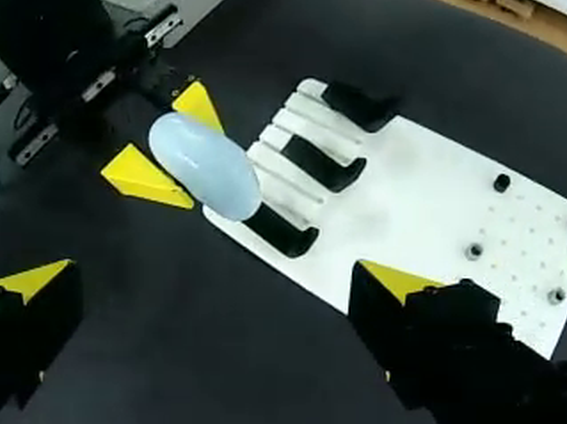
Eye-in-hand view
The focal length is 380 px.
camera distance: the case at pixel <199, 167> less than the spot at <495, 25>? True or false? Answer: true
